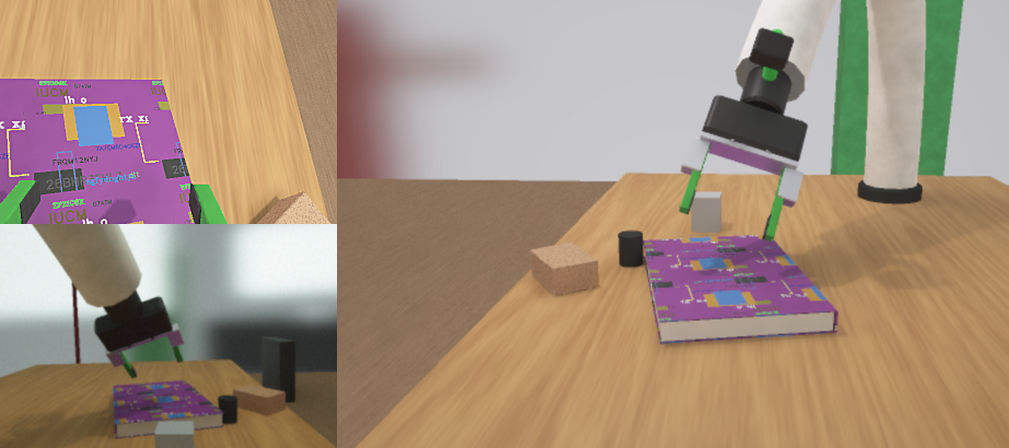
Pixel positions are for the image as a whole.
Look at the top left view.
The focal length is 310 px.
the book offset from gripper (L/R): 1.8cm left
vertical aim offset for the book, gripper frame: 2.1cm down
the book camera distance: 18.5cm
